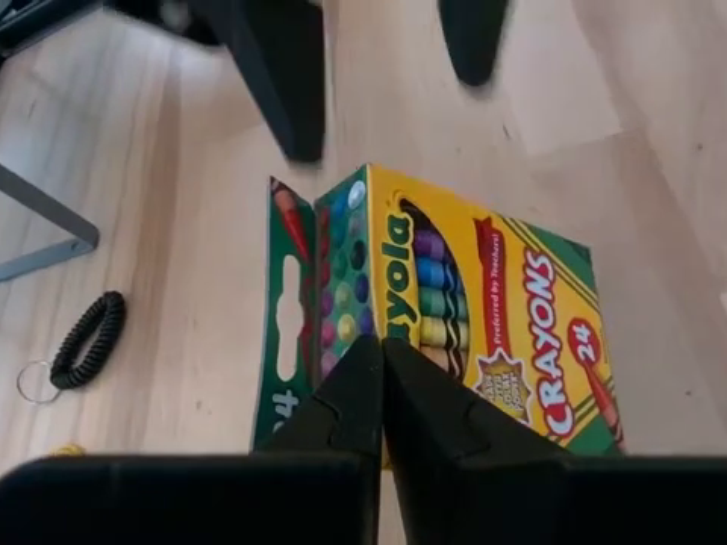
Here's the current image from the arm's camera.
1. A card covers exactly one half of the image, right or left. Which half must it be if the black coil is hidden?
left
2. To slide the black coil to the horizontal centre of the photo, which way should it move, left or right?
right
